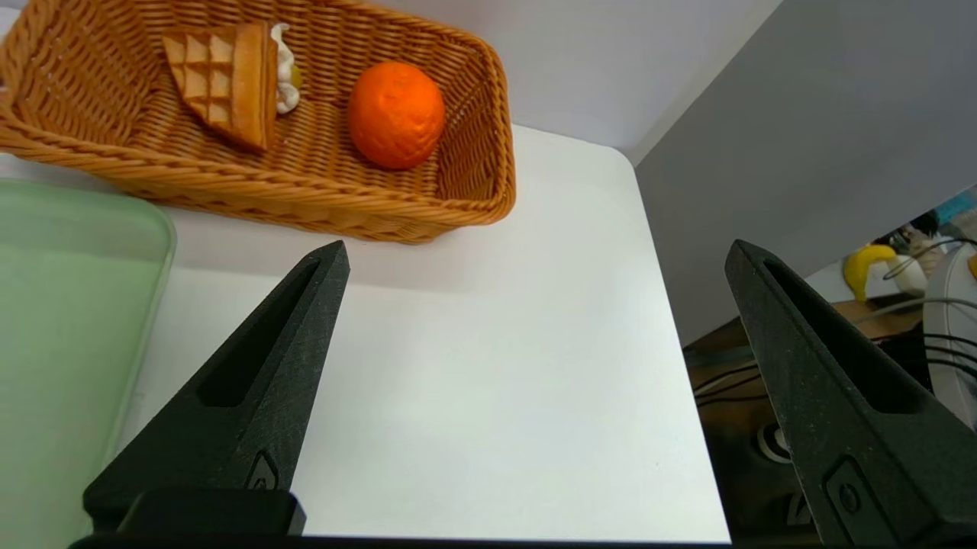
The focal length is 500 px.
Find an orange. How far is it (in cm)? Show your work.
Location: (394, 97)
Edge pixels: (396, 62), (396, 168)
Apparent size = 168 - 62 = 106 px
Actual size ~ 7.7 cm
Depth = focal length * actual size / apparent size = 500 * 7.7 / 106 = 36.3 cm
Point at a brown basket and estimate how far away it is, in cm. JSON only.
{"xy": [96, 117], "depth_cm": 31.8}
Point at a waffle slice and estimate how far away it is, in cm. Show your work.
Location: (222, 58)
Edge pixels: (180, 93), (275, 84)
Apparent size = sqrt((275 - 180)**2 + (93 - 84)**2) = 95 px
Actual size ~ 6.3 cm
Depth = focal length * actual size / apparent size = 500 * 6.3 / 95 = 33.2 cm
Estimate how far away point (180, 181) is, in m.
0.266
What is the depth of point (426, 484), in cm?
31.1
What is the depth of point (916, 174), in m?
0.591
